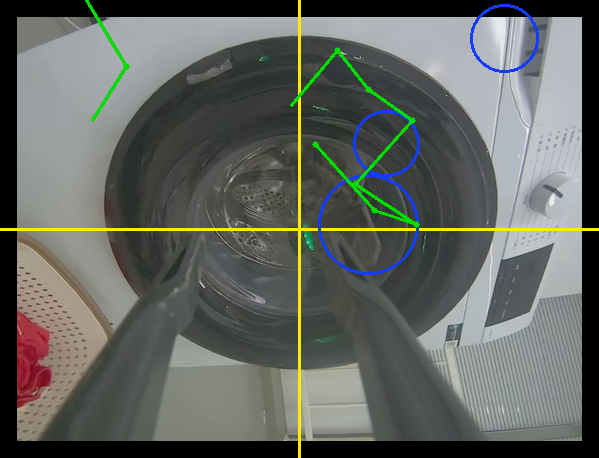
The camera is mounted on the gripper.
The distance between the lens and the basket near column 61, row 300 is forty-three centimetres.
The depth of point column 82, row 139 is thirty-four centimetres.
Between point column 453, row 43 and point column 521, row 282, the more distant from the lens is point column 521, row 282.
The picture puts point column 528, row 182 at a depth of forty centimetres.
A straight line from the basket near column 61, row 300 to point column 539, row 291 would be seventy-nine centimetres long.
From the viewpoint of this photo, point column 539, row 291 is fifty-four centimetres away.
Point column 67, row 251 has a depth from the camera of forty-five centimetres.
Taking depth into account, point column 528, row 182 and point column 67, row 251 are sixty-seven centimetres apart.
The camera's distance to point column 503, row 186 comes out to forty centimetres.
